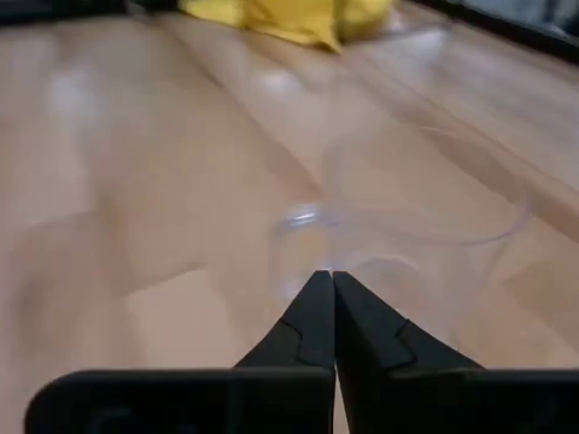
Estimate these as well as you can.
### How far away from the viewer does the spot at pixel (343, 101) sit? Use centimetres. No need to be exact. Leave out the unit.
36

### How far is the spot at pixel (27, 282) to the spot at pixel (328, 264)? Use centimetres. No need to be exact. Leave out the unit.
16

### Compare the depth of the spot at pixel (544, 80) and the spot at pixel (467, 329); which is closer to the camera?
spot at pixel (467, 329)

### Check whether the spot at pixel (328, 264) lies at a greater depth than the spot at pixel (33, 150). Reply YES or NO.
NO

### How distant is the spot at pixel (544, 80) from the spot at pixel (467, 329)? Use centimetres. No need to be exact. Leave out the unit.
35

